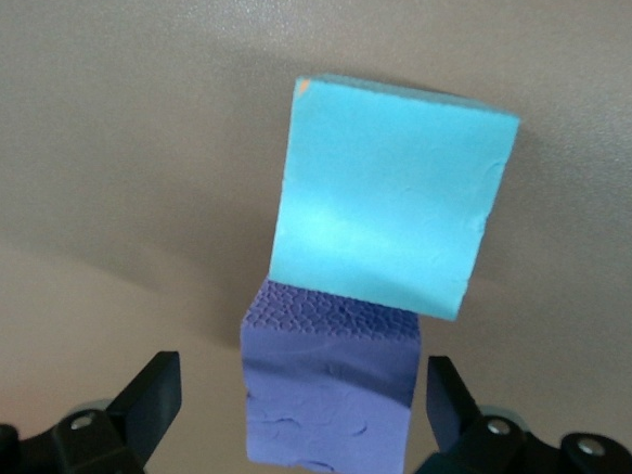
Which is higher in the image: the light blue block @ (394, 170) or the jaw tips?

The light blue block @ (394, 170).

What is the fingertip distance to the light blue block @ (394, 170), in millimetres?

About 94 mm.

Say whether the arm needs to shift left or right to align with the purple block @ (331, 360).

Right.

